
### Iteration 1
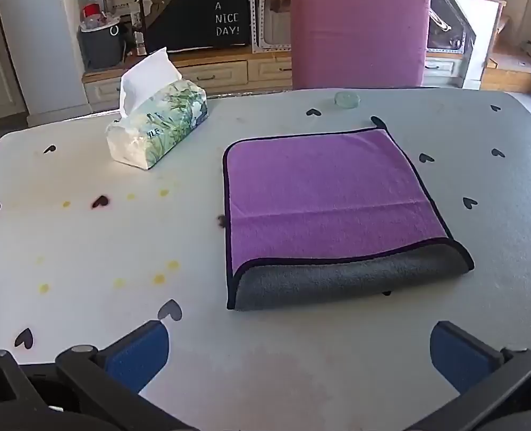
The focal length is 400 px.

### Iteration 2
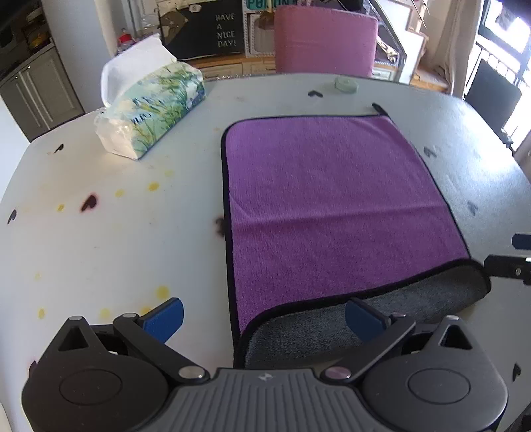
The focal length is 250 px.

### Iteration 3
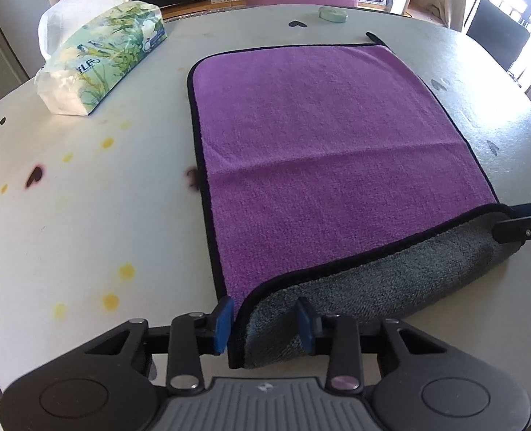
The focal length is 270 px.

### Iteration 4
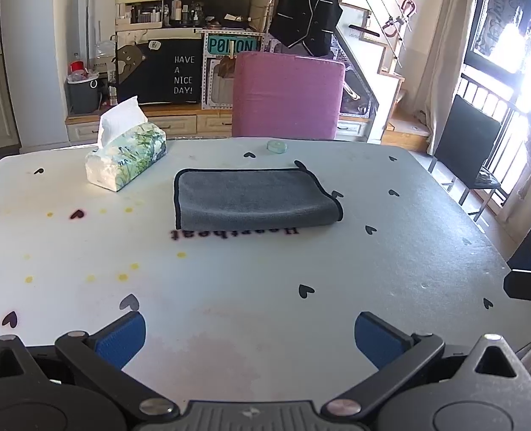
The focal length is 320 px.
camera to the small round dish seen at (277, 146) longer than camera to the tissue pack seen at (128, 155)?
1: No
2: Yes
2
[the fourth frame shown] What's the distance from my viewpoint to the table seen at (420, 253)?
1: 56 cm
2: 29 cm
1
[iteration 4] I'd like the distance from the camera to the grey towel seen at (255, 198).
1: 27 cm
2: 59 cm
2
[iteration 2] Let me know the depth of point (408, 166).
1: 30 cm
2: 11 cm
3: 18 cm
1
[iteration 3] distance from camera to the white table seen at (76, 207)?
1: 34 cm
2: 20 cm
2
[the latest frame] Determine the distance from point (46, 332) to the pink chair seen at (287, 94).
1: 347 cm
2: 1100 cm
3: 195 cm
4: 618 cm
3
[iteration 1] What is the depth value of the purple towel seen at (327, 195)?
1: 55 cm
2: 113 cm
1
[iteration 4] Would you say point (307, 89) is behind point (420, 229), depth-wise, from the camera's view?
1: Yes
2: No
1
